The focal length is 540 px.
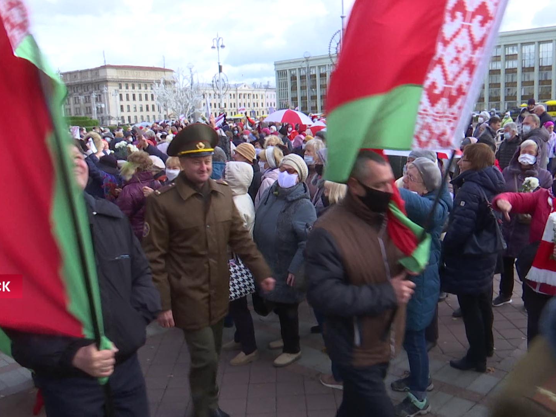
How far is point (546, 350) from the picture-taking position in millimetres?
1512

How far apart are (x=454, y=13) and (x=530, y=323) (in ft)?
9.24

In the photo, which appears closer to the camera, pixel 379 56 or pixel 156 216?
pixel 379 56

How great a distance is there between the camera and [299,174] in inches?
183

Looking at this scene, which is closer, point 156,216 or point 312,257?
point 312,257

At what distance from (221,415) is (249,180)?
87.8 inches

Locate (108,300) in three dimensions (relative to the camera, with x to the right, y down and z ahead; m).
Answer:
(-0.82, 0.45, 2.63)

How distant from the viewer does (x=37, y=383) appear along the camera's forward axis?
2619mm

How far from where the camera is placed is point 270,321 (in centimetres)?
602

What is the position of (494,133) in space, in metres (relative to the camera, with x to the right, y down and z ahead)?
(4.73, -1.64, 11.60)

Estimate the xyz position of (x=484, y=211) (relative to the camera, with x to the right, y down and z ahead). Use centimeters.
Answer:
(164, 2, 420)

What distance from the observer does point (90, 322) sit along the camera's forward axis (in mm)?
2118

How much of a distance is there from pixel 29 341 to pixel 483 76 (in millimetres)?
2306

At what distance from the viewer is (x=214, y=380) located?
383 cm

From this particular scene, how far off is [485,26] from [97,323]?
1.99 m

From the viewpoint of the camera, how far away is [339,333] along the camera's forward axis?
276cm

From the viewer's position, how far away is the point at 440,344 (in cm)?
510

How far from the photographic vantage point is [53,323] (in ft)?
6.80

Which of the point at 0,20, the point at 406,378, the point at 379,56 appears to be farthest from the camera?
the point at 406,378

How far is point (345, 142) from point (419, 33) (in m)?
0.59

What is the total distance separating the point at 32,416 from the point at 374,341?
9.73 feet

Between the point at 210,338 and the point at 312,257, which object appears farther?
the point at 210,338

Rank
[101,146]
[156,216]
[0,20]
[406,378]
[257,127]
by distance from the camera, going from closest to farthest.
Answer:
[0,20]
[156,216]
[406,378]
[101,146]
[257,127]
